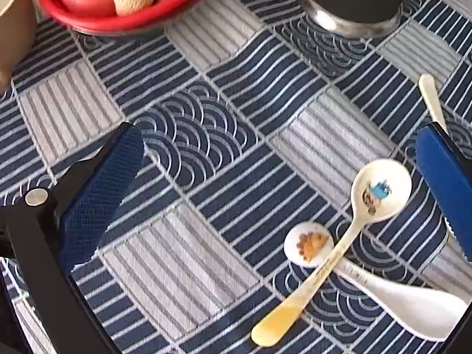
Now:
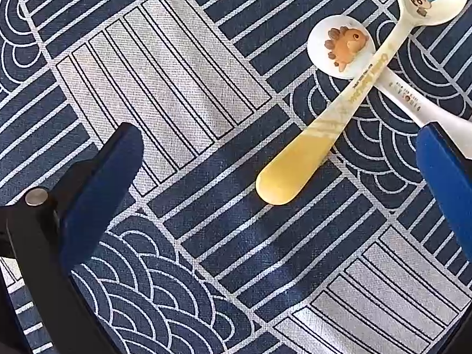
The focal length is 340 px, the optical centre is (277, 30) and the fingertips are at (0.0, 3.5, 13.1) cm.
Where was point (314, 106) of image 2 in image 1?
[289, 285]
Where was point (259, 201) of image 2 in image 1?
[254, 344]
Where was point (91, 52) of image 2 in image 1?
[129, 248]
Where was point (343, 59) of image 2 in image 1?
[310, 254]
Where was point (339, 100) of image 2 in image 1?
[307, 282]
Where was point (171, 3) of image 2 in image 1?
[186, 216]
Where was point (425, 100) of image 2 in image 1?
[371, 275]
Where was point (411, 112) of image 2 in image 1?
[360, 285]
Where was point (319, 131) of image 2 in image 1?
[293, 302]
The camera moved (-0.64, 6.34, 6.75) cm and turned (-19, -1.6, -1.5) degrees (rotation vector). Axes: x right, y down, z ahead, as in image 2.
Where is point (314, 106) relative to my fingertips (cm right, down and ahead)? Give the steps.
Match in image 1: (289, 285)
Lens distortion: too large to triangulate
Estimated depth ≈ 14.5 cm
Right of the camera = (x − centre x) × depth / focal length = (314 − 277) × 14.5 / 340 = 1.6 cm
Down from the camera = (y − centre y) × depth / focal length = (106 − 30) × 14.5 / 340 = 3.2 cm
From the fingertips = (right, down, depth) − fingertips = (1.6, 3.2, 14.5) − (0.0, 3.5, 13.1) = (1.6, -0.3, 1.4) cm
Is that point where the fingertips would close? maybe
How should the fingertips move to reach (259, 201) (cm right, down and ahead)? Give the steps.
Match in image 1: (254, 344)
Lens distortion: too large to triangulate
Estimated depth ≈ 12.5 cm
Right of the camera ≈ -0.7 cm
Down from the camera ≈ 6.9 cm
From the fingertips = (right, down, depth) − fingertips = (-0.7, 6.9, 12.5) − (0.0, 3.5, 13.1) = (-0.7, 3.4, -0.6) cm
Is that point where the fingertips would close? no
